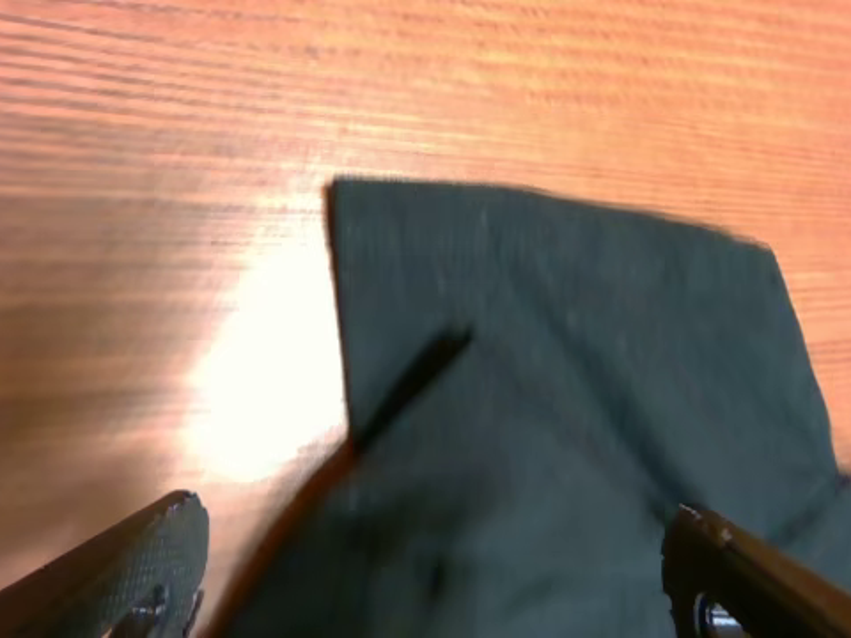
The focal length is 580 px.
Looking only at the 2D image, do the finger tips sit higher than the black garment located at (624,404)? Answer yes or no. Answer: No
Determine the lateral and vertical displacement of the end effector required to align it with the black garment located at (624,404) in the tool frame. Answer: Right: 6.1 cm, down: 3.4 cm
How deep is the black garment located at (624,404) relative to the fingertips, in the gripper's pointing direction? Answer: About 8.5 cm
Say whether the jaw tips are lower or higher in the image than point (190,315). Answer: Lower
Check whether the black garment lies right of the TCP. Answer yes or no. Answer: Yes
